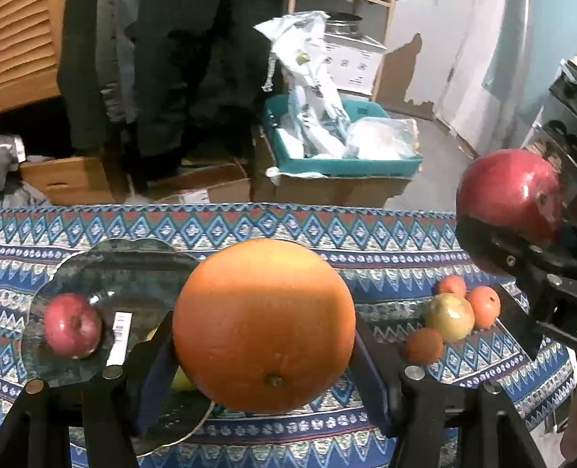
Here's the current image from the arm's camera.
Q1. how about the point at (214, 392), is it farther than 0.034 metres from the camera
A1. Yes

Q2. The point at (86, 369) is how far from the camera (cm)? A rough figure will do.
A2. 24 centimetres

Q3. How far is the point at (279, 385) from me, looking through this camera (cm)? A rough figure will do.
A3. 8 centimetres

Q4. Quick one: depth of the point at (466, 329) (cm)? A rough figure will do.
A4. 29 centimetres

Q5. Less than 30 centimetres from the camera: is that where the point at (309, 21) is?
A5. No

